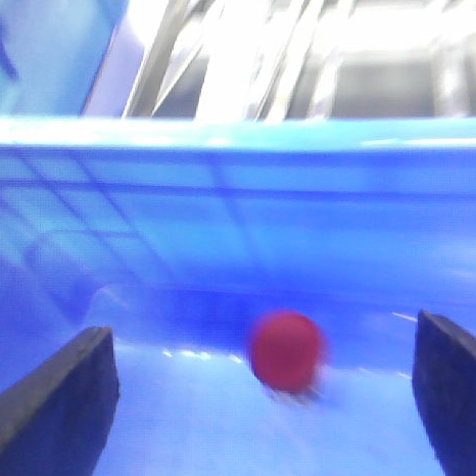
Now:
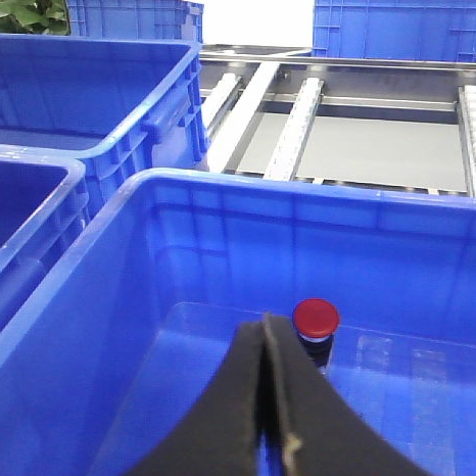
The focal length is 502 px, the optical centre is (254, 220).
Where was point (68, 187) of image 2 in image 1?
out of view
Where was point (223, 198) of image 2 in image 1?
[87, 167]
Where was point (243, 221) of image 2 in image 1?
[140, 195]
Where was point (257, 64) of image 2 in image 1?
out of view
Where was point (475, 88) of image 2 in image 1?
out of view
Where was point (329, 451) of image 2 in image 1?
on the gripper
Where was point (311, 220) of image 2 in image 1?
[253, 187]
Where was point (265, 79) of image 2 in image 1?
out of view
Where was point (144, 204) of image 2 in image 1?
out of view
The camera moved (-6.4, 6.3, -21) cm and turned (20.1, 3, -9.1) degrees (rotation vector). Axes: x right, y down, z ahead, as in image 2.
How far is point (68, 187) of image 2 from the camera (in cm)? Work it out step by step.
Same point in image 1: out of view, so can't triangulate
Depth by eye ~ 43.3 cm
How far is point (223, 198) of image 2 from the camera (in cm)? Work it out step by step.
Same point in image 1: (87, 167)
Lens distortion: small
With the camera's turn undone = (87, 167) rotated by (-20.1, -3, 9.1) degrees = (51, 316)
Shift in x = 51 - 223 = -172 px
Pixels from centre = 51 - 254 = -203 px
Depth = (focal length * move right - pixels from centre * move ahead) / shift = (502 * (-6.4) - (-203) * (-21)) / (-172) = (-3212.8 - 4263) / (-172) = -7475.8 / (-172) = 43.5 cm
